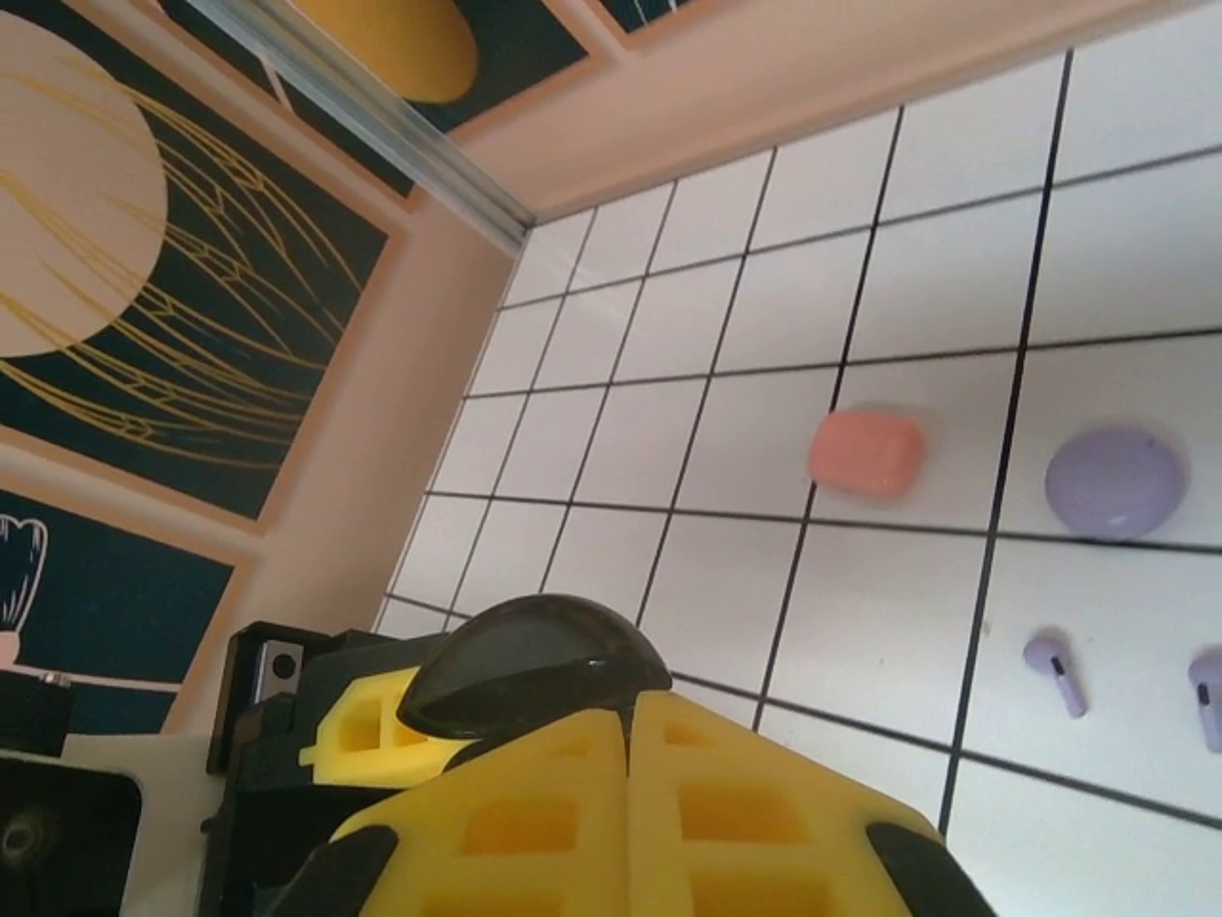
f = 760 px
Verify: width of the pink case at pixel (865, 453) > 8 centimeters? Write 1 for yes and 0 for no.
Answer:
0
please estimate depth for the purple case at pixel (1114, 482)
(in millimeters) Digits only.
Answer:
310
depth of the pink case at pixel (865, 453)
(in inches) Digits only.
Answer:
15.5
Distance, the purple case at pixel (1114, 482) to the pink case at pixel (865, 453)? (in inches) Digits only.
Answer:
4.5
